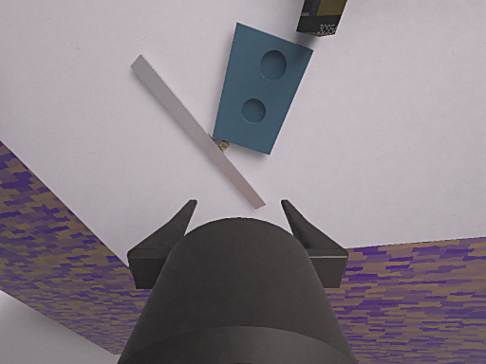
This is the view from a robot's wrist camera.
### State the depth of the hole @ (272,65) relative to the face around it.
0.4 cm

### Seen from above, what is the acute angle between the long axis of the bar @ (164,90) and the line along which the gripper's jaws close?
53°

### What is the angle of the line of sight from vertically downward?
35°

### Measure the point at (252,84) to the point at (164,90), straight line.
9.4 cm

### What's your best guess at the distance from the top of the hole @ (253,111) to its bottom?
0.4 cm

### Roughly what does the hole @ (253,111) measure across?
2.6 cm

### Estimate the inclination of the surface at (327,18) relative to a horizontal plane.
67°

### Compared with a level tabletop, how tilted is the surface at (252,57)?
0°

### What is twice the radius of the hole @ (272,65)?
2.4 cm

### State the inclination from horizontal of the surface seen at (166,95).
1°

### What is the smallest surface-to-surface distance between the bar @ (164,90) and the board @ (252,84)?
0.5 cm

